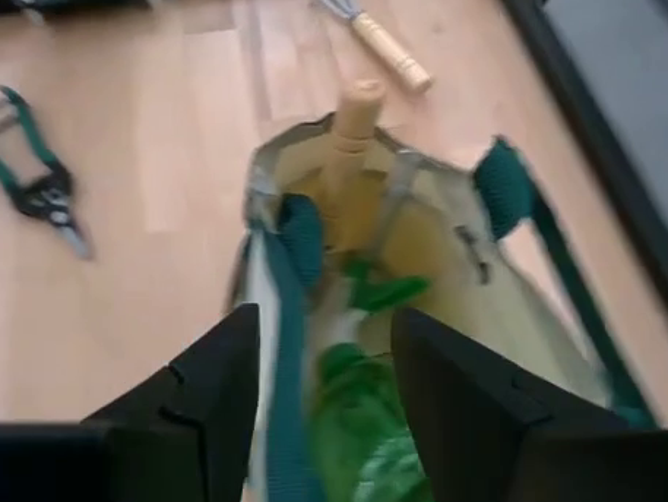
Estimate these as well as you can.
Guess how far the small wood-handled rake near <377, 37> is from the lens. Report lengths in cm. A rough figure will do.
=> 40
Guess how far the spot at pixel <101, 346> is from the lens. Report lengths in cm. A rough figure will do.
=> 30
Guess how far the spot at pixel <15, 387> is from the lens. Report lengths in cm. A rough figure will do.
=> 28
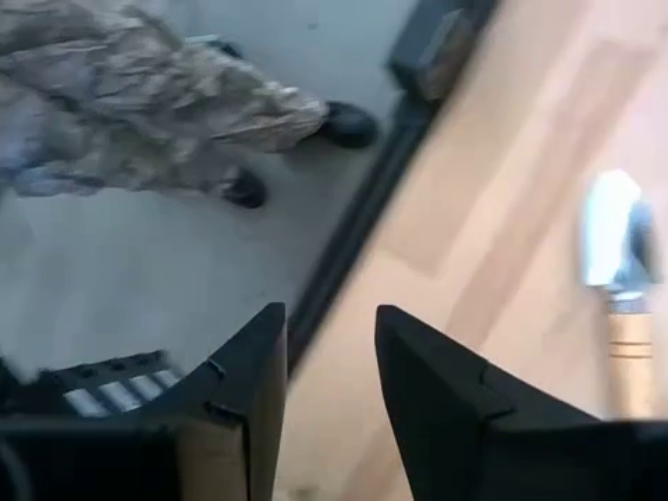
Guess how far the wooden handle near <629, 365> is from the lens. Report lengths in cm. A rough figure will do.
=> 27
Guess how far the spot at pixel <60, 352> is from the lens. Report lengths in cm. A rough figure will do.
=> 141
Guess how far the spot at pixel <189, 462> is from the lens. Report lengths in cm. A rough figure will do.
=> 4
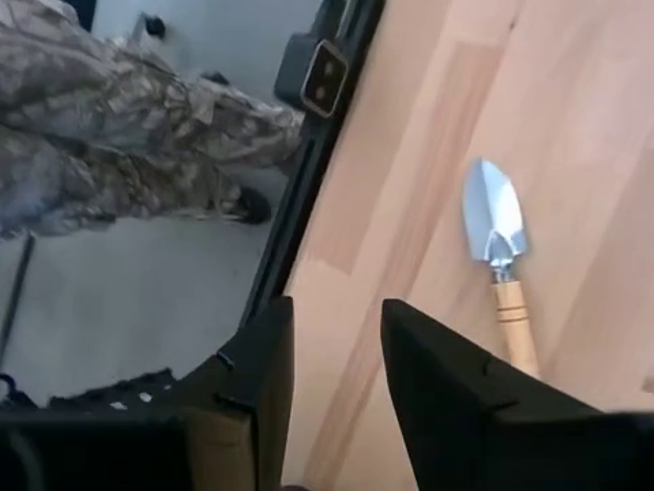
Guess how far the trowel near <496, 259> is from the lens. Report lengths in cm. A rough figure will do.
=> 29
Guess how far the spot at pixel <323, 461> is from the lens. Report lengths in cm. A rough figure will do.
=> 34
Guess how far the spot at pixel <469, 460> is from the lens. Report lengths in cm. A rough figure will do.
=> 6
